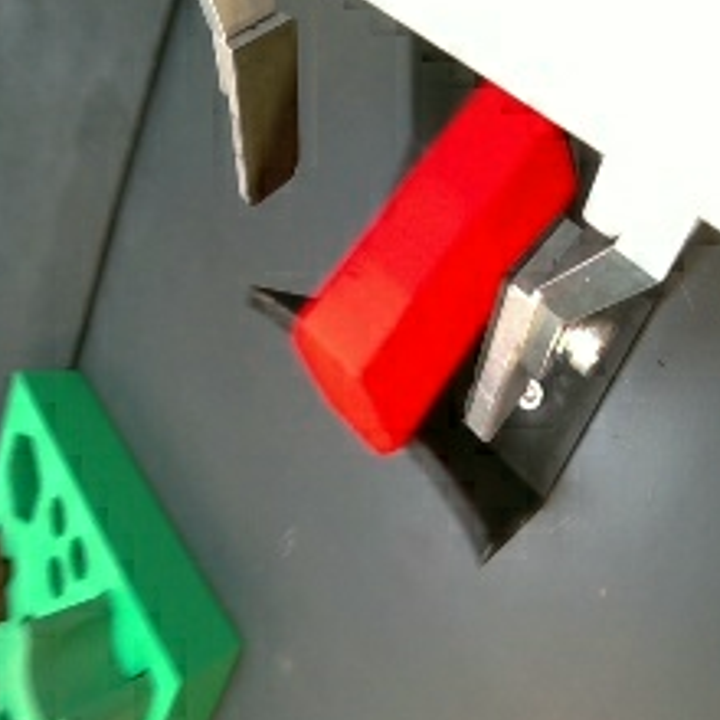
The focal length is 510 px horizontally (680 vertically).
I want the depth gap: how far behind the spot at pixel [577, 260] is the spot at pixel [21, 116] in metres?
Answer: 0.243
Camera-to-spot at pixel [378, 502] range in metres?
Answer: 0.264
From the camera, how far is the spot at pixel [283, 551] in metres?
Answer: 0.296
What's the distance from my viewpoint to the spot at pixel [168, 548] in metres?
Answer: 0.333
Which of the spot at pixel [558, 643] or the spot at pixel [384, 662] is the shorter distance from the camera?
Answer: spot at pixel [558, 643]
